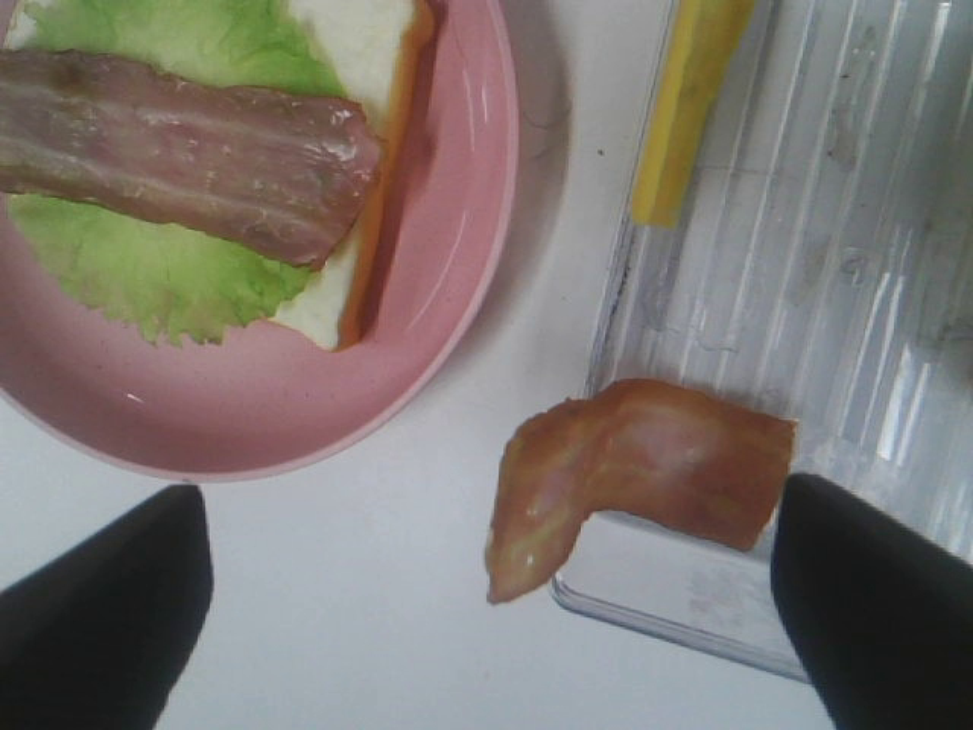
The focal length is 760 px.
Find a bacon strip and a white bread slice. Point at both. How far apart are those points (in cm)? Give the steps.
Bacon strip: pixel (268, 171), depth ≈ 22.2 cm
White bread slice: pixel (370, 38), depth ≈ 22.1 cm
Difference in the image plane ≈ 4.8 cm
Depth difference = 22.2 − 22.1 = 0.1 cm
Distance = √(difference in the image plane² + depth difference²) = √(4.8² + 0.1²) = 4.8 cm
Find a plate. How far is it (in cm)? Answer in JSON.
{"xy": [251, 406], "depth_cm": 25.4}
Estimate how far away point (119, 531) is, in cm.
9.9
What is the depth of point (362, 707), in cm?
27.1
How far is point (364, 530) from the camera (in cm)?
26.4
